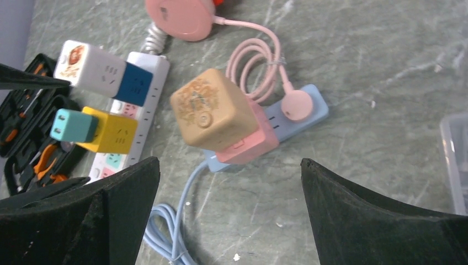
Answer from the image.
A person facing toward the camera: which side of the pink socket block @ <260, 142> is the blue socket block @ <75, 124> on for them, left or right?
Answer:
Right.
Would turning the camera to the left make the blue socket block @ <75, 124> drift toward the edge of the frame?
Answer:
No.
